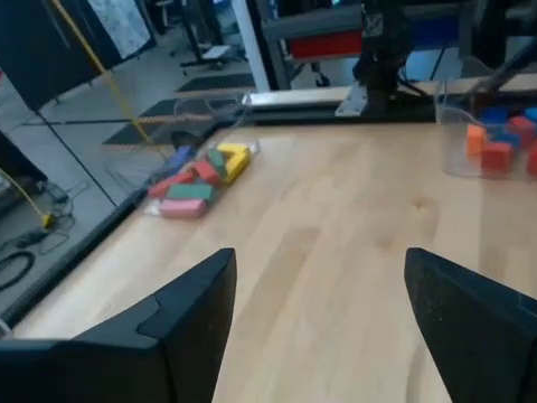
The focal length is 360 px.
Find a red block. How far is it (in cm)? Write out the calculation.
Pixel: (496, 162)
Opposite edges: (497, 142), (497, 171)
Size in pixels = 171 - 142 = 29 px
Physical size: about 3.8 cm
Distance from the camera = focal length * physical size / size in pixels = 360 * 3.8 / 29 = 47.2 cm
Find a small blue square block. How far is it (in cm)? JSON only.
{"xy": [506, 138], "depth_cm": 44.0}
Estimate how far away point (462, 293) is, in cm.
7.5
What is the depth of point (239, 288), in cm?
43.9
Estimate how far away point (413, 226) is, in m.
0.447
